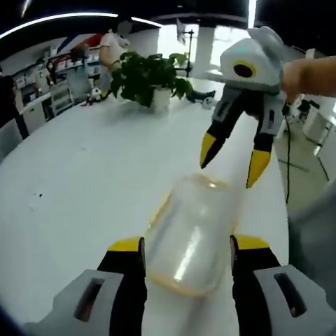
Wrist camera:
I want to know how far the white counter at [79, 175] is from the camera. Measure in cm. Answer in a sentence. The distance between the lens and the white counter at [79, 175] is 34.9 cm.
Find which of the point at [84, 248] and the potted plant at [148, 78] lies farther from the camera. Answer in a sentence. Between the potted plant at [148, 78] and the point at [84, 248], the one that lies farther from the camera is the potted plant at [148, 78].
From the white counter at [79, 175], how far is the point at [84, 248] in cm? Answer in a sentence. A straight line from the white counter at [79, 175] to the point at [84, 248] would be 20.1 cm long.
